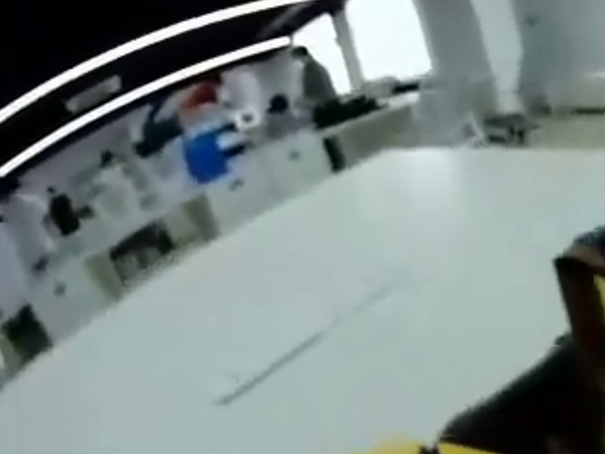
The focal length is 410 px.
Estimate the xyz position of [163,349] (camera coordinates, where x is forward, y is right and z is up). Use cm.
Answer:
(54.3, -20.7, -16.3)

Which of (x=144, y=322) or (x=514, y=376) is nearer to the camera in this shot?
(x=514, y=376)

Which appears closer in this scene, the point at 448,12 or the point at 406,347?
the point at 406,347

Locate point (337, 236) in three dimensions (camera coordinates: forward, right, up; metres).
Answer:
(0.671, 0.058, -0.016)

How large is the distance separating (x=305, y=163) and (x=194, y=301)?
1.91m

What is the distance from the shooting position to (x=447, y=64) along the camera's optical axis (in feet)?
13.47

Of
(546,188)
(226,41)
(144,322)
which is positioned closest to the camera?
(546,188)

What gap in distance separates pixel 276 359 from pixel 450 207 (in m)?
0.36

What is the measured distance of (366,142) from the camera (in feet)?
11.30

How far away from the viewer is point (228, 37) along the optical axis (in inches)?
236.28

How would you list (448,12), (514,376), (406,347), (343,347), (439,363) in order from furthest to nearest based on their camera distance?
(448,12) > (343,347) > (406,347) > (439,363) > (514,376)

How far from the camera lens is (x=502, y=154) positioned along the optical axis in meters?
0.78

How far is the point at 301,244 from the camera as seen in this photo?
0.71 meters

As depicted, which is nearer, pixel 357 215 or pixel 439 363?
pixel 439 363

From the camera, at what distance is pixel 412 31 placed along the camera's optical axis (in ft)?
15.44

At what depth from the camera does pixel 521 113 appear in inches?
119.58

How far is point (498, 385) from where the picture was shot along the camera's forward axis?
9.92 inches

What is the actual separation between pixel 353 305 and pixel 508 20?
4390mm

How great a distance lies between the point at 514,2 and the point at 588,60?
3.803 ft

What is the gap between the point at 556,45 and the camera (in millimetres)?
3623

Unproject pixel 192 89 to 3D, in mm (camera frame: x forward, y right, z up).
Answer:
(5896, -1791, 2091)

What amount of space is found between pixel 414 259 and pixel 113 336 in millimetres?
555

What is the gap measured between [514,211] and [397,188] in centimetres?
31.5
